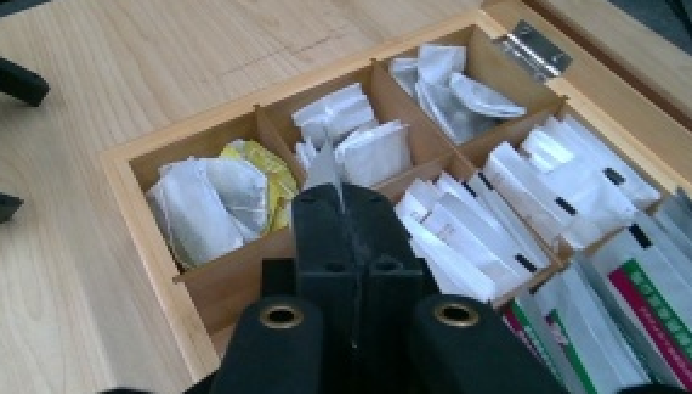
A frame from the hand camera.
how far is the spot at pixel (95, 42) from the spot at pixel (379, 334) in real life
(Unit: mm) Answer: 390
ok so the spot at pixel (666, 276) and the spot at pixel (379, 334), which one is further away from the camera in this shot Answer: spot at pixel (666, 276)
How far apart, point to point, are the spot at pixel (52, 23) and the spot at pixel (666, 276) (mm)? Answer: 433
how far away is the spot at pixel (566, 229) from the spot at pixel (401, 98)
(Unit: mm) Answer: 101
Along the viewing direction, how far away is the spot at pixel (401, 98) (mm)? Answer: 276
